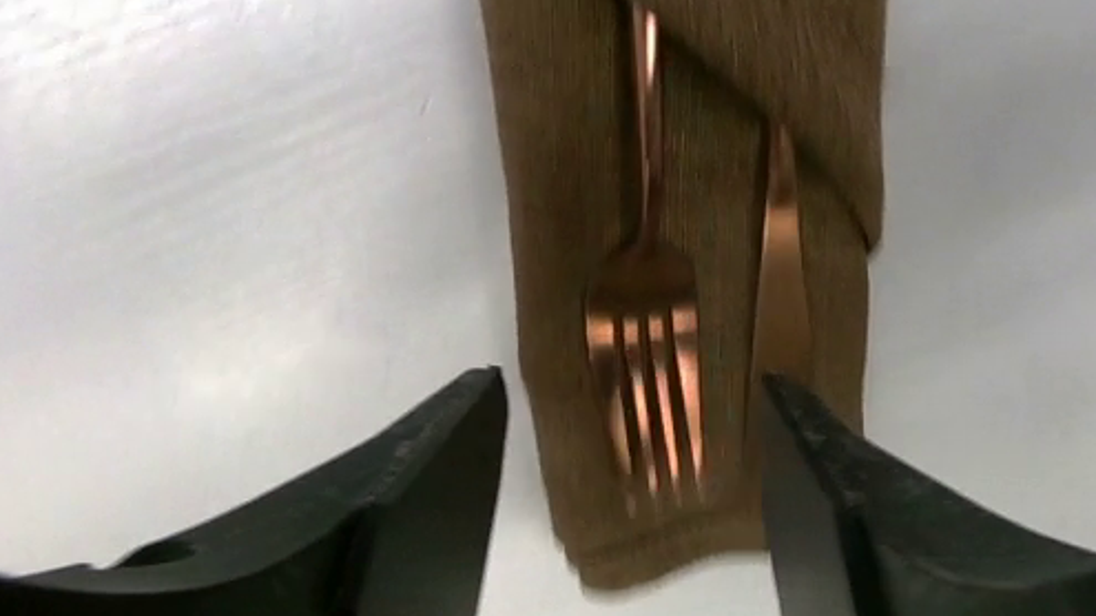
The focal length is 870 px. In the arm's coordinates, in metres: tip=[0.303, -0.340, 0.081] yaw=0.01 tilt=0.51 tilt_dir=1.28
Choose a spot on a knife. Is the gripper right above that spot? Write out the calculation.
Knife: pixel (782, 269)
Spot straight below the gripper: (600, 282)
Offset right in the image ≈ 0.042 m
Offset up in the image ≈ 0.000 m
Image right, in the arm's axes = (cos(yaw), sin(yaw)) = (cos(0.01), sin(0.01)) = (1.000, 0.010)
Image up, in the arm's axes = (-sin(yaw), cos(yaw)) = (-0.010, 1.000)
Move = offset right × image right + offset up × image up = 0.042 × (1.000, 0.010) + 0.000 × (-0.010, 1.000) = (0.042, 0.000) m
New position = tip + move = (0.303, -0.340) + (0.042, 0.000) = (0.345, -0.340) m
Distance to move = √(0.042² + 0.000²) = 0.042 m
Lined up (within 0.02 m)? 0.042 ≥ 0.02, so no
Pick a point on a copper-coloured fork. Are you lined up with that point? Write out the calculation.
Copper-coloured fork: pixel (645, 357)
Spot straight below the gripper: (600, 282)
Offset right in the image ≈ 0.010 m
Offset up in the image ≈ -0.019 m
Image right, in the arm's axes = (cos(yaw), sin(yaw)) = (cos(0.01), sin(0.01)) = (1.000, 0.010)
Image up, in the arm's axes = (-sin(yaw), cos(yaw)) = (-0.010, 1.000)
Move = offset right × image right + offset up × image up = 0.010 × (1.000, 0.010) + (-0.019) × (-0.010, 1.000) = (0.010, -0.019) m
New position = tip + move = (0.303, -0.340) + (0.010, -0.019) = (0.313, -0.359) m
Distance to move = √(0.010² + (-0.019)²) = 0.021 m
Lined up (within 0.02 m)? 0.021 ≥ 0.02, so no
